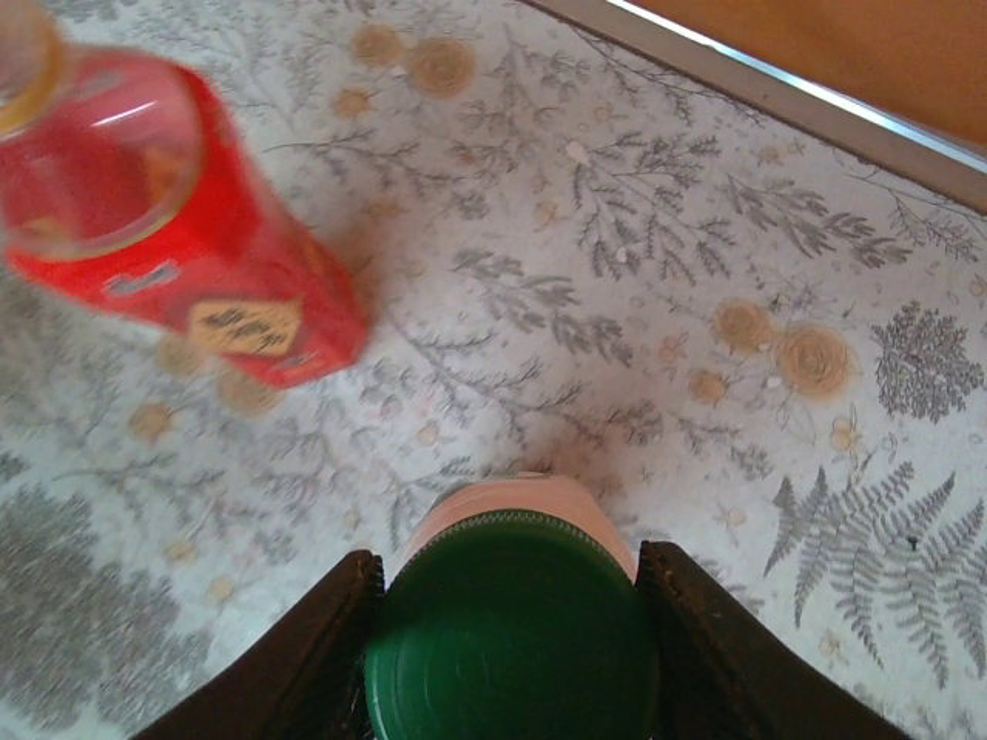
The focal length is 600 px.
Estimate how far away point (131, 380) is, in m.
0.31
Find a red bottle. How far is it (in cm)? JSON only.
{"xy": [139, 208], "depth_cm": 13.9}
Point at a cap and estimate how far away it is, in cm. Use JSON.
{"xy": [515, 635], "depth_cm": 7.7}
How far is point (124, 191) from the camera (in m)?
0.14
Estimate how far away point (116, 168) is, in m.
0.13
